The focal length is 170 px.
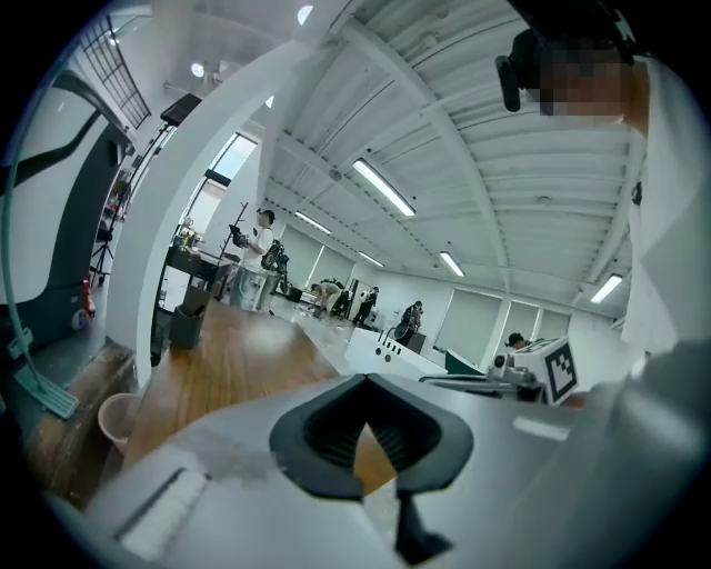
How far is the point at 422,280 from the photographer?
4.67 metres

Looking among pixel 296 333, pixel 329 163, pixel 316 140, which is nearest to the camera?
pixel 296 333

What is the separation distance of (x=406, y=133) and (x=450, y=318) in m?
4.23

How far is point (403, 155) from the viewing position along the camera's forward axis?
5.705 feet

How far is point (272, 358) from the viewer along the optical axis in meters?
0.54

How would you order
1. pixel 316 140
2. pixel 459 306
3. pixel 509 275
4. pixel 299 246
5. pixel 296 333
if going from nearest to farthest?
1. pixel 296 333
2. pixel 316 140
3. pixel 509 275
4. pixel 459 306
5. pixel 299 246

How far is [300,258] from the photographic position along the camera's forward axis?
17.207 feet

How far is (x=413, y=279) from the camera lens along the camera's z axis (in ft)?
15.79

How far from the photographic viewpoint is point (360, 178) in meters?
2.50

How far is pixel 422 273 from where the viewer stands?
4686mm

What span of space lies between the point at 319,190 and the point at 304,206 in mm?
1073

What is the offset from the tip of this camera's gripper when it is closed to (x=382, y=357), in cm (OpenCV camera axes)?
(32.4, 90.8, 209.8)

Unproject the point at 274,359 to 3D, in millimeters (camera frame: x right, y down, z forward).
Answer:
(-300, 258, 540)

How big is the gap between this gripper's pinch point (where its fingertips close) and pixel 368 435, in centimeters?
41.3

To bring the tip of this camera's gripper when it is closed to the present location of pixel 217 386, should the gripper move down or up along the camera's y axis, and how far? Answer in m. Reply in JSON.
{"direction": "down", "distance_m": 0.177}

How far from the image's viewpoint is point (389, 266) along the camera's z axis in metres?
4.94

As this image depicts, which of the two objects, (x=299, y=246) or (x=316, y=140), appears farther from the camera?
(x=299, y=246)

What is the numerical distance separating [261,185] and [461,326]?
20.649 feet

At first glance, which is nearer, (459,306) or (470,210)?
(470,210)

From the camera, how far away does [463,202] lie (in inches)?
80.66

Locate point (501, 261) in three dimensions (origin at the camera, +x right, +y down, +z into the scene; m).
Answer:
(2.606, -0.478, 2.503)

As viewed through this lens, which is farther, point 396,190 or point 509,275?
point 509,275

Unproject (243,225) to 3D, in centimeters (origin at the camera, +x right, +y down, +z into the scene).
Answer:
(-363.4, -199.3, 453.1)

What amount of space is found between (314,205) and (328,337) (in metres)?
3.36

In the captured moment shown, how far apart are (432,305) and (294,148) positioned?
15.093 ft

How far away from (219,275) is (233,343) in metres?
1.06

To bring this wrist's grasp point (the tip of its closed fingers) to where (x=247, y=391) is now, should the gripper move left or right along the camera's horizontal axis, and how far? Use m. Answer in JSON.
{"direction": "left", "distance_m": 0.283}
